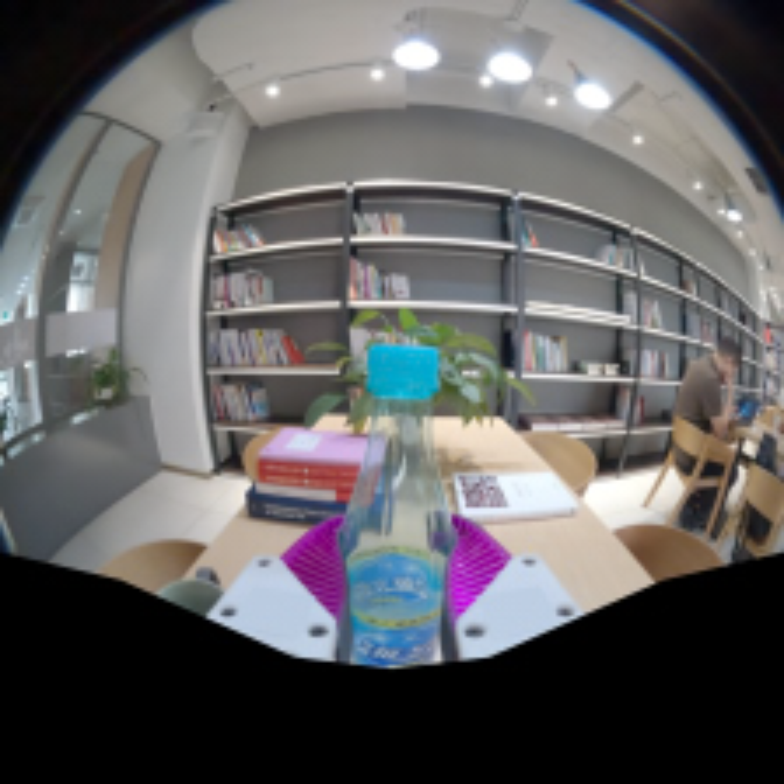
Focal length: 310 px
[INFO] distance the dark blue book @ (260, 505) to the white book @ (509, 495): 46 cm
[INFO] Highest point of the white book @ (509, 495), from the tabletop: 2 cm
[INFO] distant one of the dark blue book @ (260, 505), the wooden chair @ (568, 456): the wooden chair
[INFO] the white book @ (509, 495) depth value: 54 cm
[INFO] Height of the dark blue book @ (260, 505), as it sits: 5 cm
